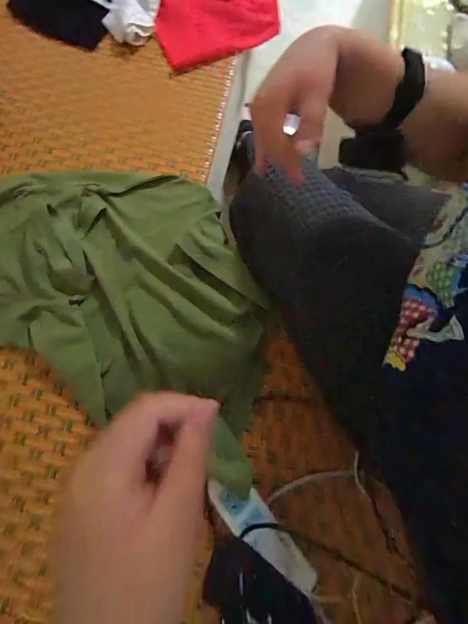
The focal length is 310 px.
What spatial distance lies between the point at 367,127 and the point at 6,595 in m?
0.722

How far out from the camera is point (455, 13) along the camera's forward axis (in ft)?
2.056

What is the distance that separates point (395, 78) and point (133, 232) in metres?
0.424

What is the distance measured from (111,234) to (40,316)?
6.84 inches

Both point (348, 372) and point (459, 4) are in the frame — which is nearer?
point (348, 372)

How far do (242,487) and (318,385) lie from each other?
0.591 feet

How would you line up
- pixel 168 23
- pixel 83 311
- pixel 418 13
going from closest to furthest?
pixel 83 311 → pixel 168 23 → pixel 418 13

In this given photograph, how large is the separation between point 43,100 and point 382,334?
2.522ft

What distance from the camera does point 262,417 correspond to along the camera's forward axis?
533mm

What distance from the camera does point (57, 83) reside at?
53.6 centimetres

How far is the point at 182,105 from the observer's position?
0.572m

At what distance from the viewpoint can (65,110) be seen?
530mm

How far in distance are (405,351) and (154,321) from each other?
14.97 inches

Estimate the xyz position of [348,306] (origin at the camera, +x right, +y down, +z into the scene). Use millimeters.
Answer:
(184, -21, 553)

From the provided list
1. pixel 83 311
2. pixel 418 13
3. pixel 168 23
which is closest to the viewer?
pixel 83 311

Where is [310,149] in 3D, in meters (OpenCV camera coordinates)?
(0.065, -0.142, 0.253)

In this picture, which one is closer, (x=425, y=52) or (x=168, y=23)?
(x=168, y=23)

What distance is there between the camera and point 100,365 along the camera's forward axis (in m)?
0.495

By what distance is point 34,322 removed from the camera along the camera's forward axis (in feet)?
1.578

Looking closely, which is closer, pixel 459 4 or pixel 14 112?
pixel 14 112

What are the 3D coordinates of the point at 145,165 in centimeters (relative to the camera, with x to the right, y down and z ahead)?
(-17.1, -28.6, 54.5)

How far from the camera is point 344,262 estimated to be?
55.9 cm

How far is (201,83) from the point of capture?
1.923 feet
